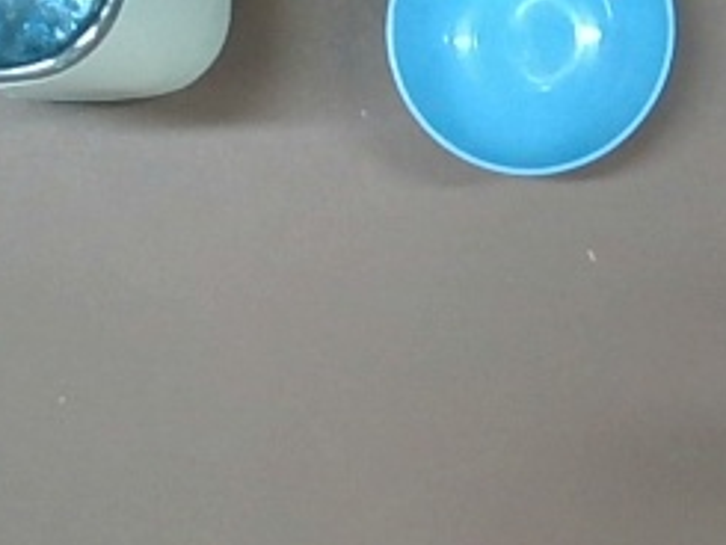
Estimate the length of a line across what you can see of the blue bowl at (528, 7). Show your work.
True span ≈ 13.6 cm
Edges: (389, 28), (674, 28)
Apparent span = 674 - 389 = 285 px
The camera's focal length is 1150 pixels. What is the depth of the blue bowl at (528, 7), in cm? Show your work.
Distance = focal length · true span / apparent span = 1150 · 13.6 / 285 = 54.9 cm
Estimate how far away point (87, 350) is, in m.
0.624
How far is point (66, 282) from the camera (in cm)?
61.9
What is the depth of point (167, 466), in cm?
63.1
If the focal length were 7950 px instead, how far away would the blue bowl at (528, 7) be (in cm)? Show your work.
Distance = focal length · true span / apparent span = 7950 · 13.6 / 285 = 379.4 cm
